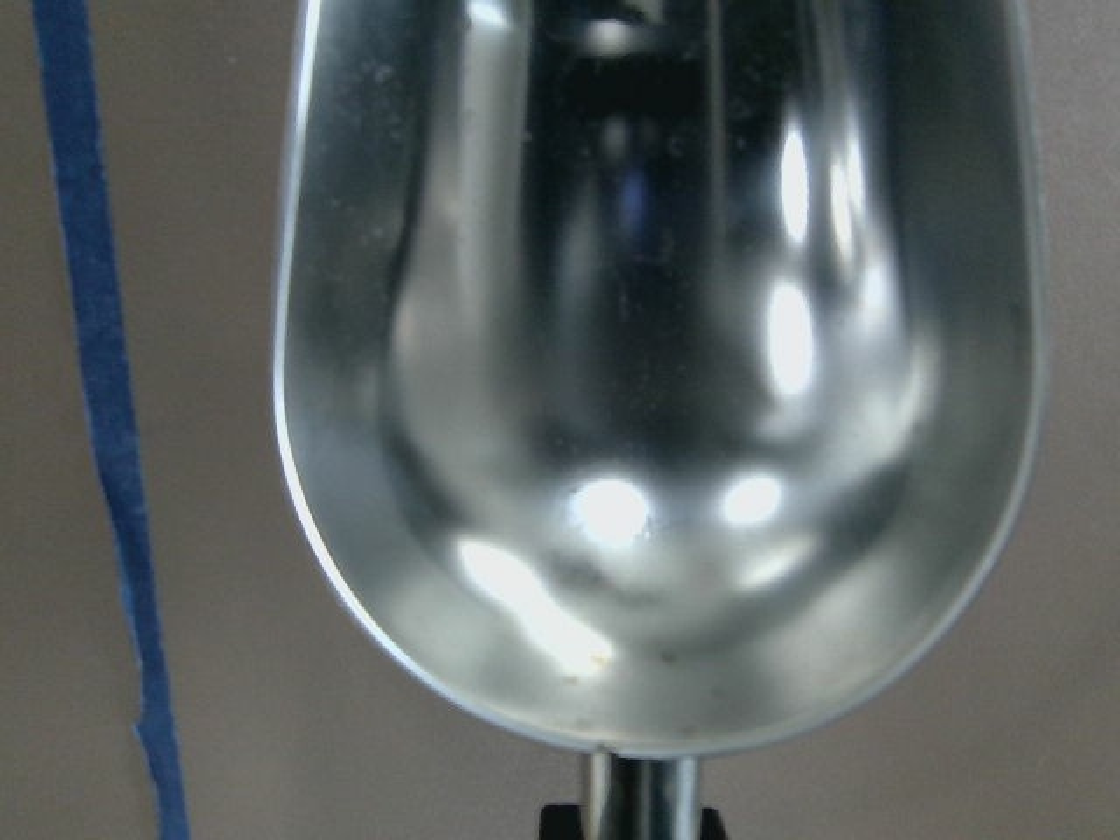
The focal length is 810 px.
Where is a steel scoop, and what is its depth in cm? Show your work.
Pixel: (658, 340)
Edge pixels: (277, 420), (1036, 420)
Apparent size = 1036 − 277 = 759 px
Actual size ≈ 14.1 cm
Distance = focal length × actual size / apparent size = 810 × 14.1 / 759 = 15.0 cm
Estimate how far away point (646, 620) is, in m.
0.13
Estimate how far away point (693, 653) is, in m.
0.13
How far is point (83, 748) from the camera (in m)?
0.19
